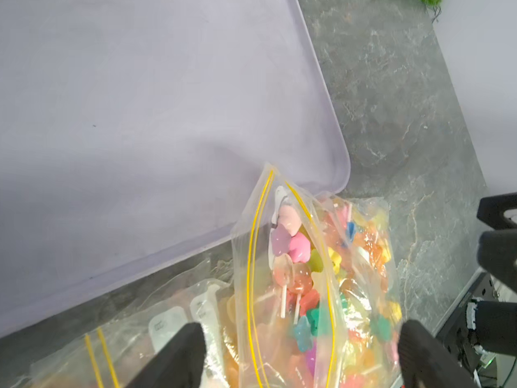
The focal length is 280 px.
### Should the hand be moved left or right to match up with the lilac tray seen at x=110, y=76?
Left for the lilac tray seen at x=110, y=76.

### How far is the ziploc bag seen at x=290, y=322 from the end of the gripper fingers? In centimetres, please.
10.2 cm in a straight line.

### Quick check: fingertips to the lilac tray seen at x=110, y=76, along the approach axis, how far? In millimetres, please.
128 mm or so.

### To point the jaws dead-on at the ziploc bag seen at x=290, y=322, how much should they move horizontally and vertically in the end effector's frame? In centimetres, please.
Shift 0.3 cm to the left and 7.8 cm down.

